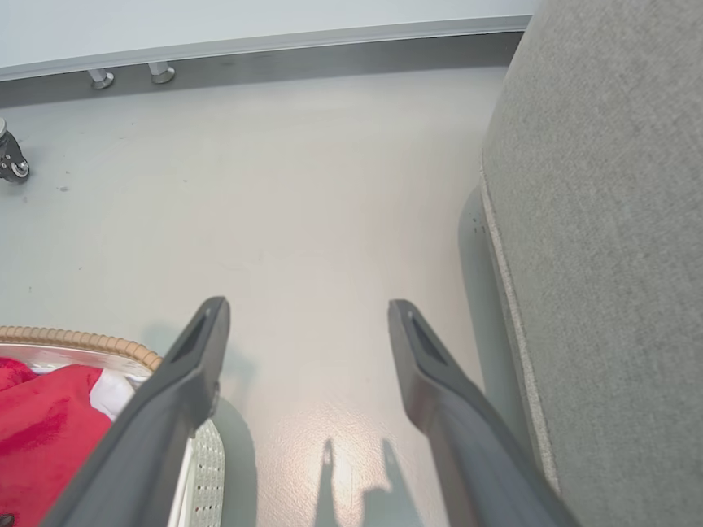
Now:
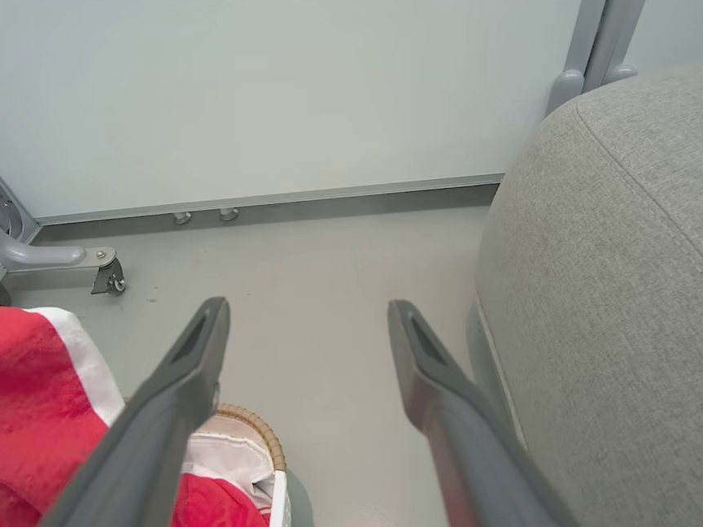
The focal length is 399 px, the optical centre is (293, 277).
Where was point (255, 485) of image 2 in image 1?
hidden
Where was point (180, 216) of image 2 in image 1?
[98, 77]
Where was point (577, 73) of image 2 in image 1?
out of view
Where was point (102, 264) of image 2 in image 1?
out of view
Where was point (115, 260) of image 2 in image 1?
[6, 135]
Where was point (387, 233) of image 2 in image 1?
[372, 100]
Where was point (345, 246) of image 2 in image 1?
[316, 117]
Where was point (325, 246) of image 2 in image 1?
[290, 118]
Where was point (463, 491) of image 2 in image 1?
on the gripper
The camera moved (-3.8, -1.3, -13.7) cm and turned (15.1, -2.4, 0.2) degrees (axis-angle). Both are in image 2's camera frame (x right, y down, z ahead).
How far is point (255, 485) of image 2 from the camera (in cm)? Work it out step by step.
In image 1: hidden, so can't triangulate
Depth by eye ≈ 37.1 cm
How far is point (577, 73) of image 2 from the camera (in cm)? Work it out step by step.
In image 1: out of view, so can't triangulate
Depth by eye ≈ 51.8 cm
